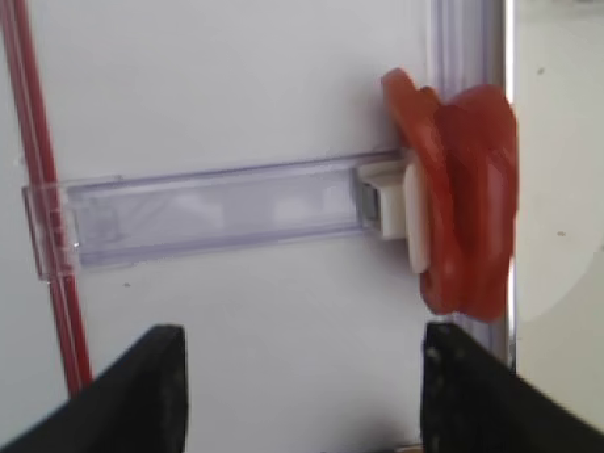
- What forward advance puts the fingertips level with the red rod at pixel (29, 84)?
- 152 mm
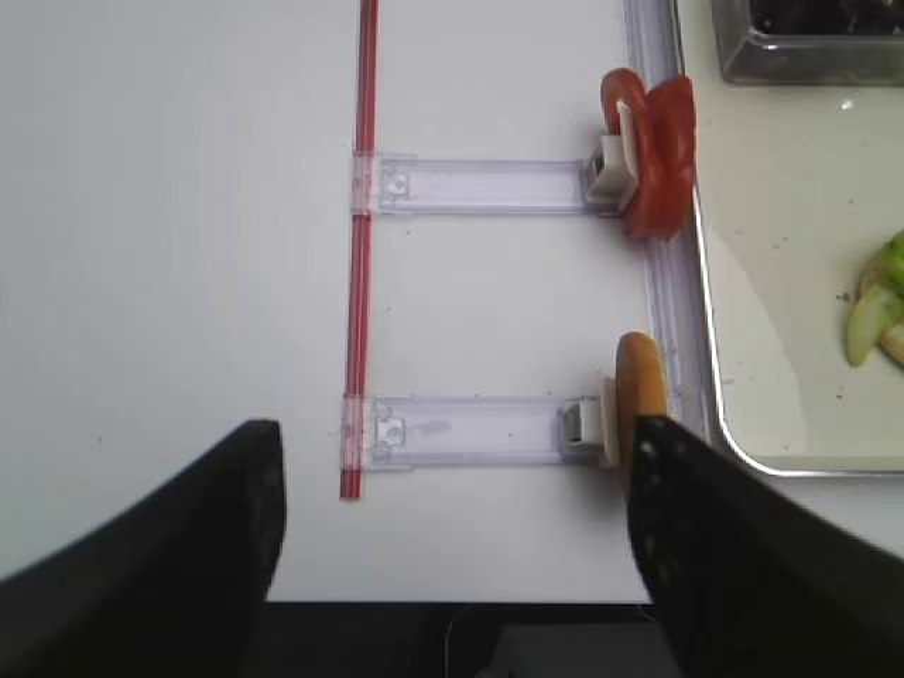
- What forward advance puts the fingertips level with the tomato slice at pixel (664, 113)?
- 254 mm
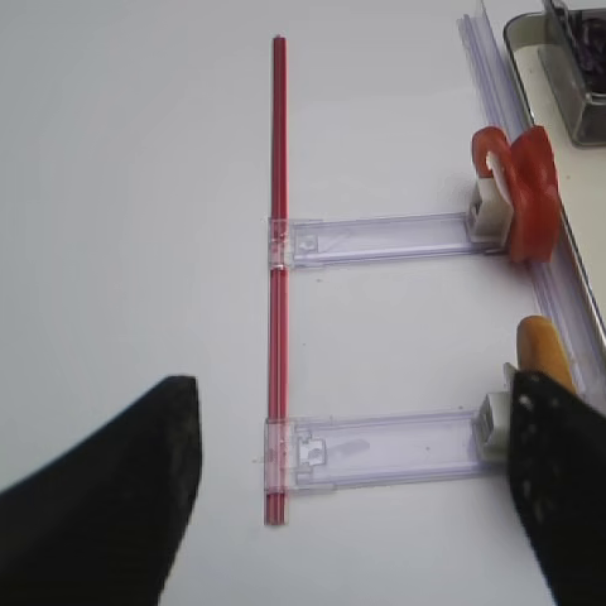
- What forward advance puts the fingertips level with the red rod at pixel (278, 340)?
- 231 mm
